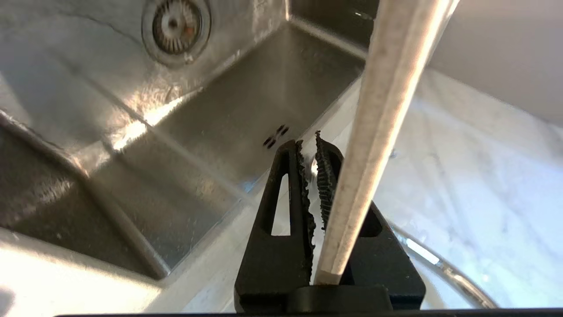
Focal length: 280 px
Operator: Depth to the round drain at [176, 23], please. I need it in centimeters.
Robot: 40.5
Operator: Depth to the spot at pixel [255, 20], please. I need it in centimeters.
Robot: 51.6
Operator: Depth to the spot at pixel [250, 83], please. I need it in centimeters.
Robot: 50.1
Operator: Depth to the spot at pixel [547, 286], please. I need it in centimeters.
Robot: 41.9
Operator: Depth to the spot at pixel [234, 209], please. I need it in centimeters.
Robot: 39.5
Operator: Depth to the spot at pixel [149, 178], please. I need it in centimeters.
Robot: 41.5
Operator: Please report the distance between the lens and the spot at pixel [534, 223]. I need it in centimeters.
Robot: 47.1
